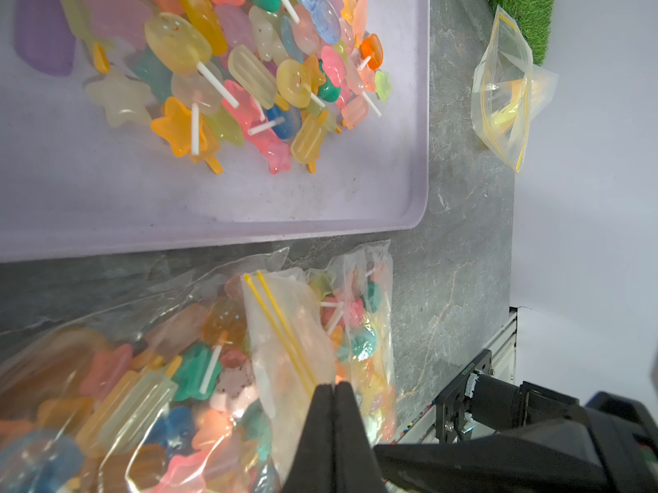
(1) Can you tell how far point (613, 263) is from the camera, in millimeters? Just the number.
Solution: 509
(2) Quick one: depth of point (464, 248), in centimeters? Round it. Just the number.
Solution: 38
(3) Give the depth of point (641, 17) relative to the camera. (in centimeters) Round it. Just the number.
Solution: 46
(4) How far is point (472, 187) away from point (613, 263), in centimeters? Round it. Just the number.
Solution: 35
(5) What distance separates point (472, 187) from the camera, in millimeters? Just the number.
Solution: 393
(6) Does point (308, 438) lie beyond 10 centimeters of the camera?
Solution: No.
